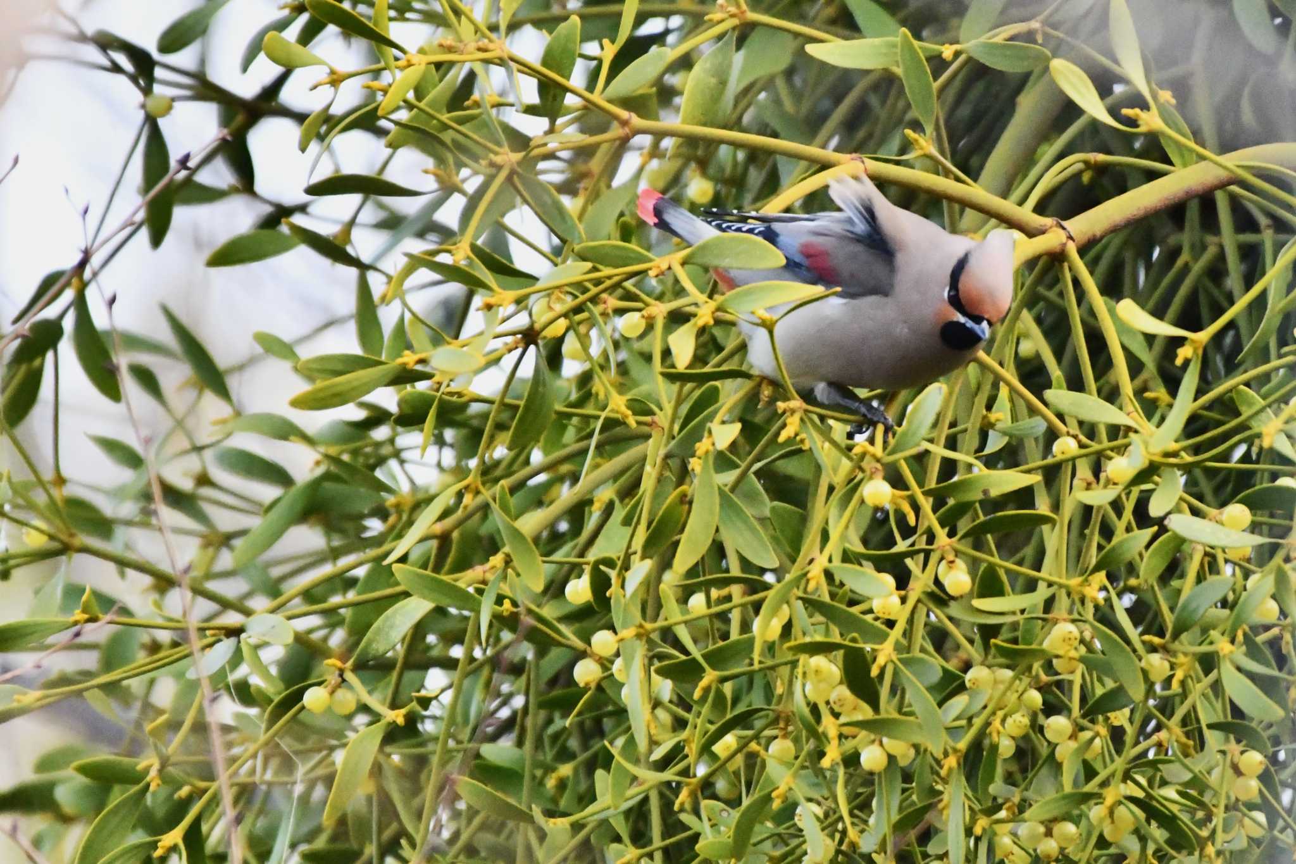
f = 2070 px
Comparing the spot at (607, 582) and the spot at (18, 381), the more distant object is the spot at (18, 381).
From the lens, the bird at (876, 298) is about 75.1 cm away.
The z-distance from the camera to the spot at (912, 321) is 72.5 cm.
Measured point to point, the spot at (912, 321) and the bird at (876, 298) are 3.0 cm apart.
The vector from the spot at (936, 244) to the spot at (18, 381) has a length of 36.5 cm.
The spot at (936, 244) sits 74.7 cm from the camera.
